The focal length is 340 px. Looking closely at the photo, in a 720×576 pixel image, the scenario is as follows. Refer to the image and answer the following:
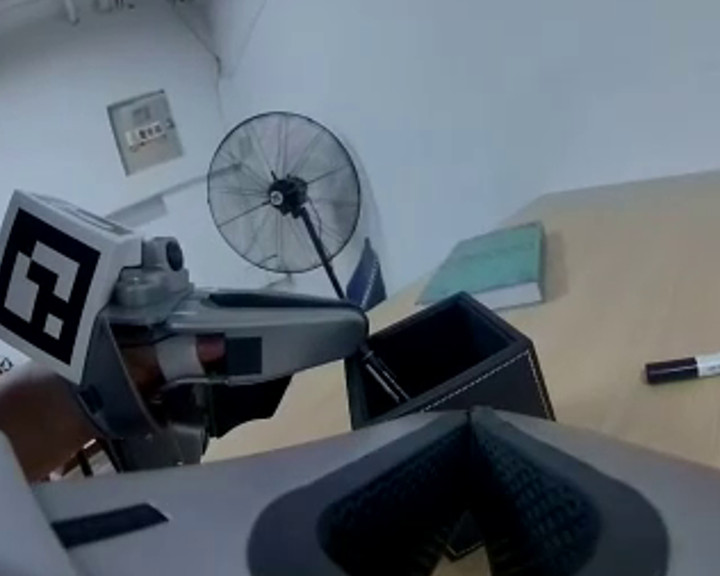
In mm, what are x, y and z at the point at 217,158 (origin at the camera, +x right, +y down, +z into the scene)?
(-708, -596, 1626)

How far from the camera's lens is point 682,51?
0.382 meters

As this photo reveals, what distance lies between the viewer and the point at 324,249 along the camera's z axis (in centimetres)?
180.4

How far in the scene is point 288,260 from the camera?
184.7cm

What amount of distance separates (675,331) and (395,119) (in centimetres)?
118.8

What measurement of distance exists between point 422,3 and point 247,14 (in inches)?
57.60

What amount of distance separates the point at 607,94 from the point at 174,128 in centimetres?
282.6

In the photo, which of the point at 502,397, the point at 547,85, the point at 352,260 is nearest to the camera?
the point at 502,397

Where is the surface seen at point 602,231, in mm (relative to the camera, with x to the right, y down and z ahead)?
(385, -86, 455)

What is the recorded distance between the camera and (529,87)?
28.22 inches

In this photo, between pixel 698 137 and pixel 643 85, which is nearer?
pixel 698 137

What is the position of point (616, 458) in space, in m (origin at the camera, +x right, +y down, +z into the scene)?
(0.058, 0.044, 0.064)

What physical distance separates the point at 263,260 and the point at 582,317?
5.524 feet

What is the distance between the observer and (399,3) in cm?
90.3

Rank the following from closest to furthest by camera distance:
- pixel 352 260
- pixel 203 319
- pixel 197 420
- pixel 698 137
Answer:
1. pixel 203 319
2. pixel 197 420
3. pixel 698 137
4. pixel 352 260

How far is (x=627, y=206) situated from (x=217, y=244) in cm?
274.0

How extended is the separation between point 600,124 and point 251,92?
7.116 ft

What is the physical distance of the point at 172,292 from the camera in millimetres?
191

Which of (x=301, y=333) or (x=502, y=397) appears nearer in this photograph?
(x=502, y=397)

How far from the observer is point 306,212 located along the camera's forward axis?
173.4 centimetres

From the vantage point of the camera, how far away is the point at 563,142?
71.7cm

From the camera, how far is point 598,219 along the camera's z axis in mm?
504
